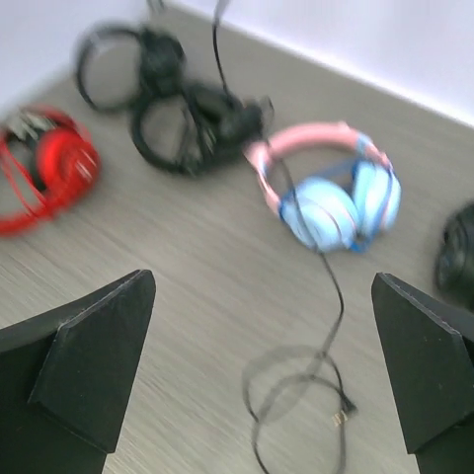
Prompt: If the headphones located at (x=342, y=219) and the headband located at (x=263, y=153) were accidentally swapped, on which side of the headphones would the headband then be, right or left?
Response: right

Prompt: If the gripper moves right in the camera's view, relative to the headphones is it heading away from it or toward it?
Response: toward it

